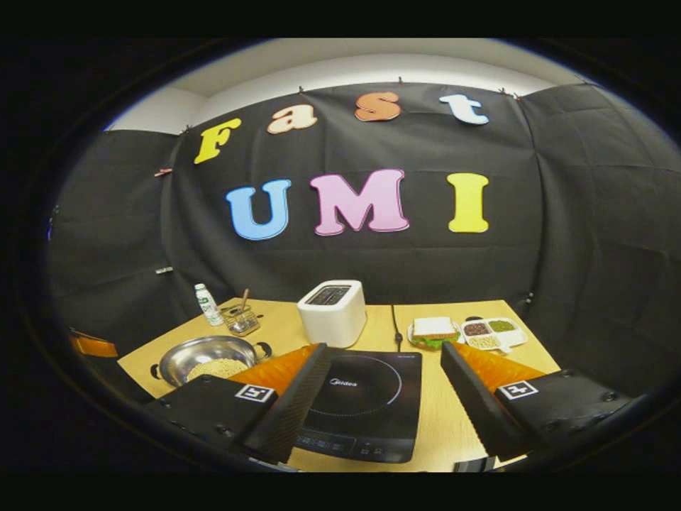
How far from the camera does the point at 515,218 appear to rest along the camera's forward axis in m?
0.666

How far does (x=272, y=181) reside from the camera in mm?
927

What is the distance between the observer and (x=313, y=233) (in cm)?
94.0

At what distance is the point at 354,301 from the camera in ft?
1.842

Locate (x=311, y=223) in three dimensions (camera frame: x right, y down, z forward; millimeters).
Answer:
(-130, -161, 934)

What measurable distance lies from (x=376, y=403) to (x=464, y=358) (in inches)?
10.40

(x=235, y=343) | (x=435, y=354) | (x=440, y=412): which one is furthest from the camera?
(x=235, y=343)

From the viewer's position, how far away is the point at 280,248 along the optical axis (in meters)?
0.999

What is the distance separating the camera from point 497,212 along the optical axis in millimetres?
689

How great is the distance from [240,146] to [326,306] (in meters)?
0.991

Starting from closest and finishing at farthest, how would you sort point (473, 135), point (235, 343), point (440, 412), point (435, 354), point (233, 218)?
point (440, 412), point (435, 354), point (235, 343), point (473, 135), point (233, 218)

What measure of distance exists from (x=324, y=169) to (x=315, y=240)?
36.1 centimetres

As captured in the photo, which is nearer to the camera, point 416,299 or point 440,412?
point 440,412

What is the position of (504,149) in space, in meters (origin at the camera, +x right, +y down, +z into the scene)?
(0.673, -0.573, 0.607)

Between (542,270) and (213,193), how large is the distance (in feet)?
5.388

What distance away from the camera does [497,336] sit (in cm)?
39.6

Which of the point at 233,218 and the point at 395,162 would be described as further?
the point at 233,218

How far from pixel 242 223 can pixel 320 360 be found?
1.020 metres

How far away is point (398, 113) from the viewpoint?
71.7 centimetres

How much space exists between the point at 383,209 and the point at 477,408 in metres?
0.829

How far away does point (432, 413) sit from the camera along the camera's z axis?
0.229 metres

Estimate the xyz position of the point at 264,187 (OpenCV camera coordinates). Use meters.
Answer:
(-0.381, -0.373, 0.930)

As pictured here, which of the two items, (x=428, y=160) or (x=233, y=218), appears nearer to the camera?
(x=428, y=160)
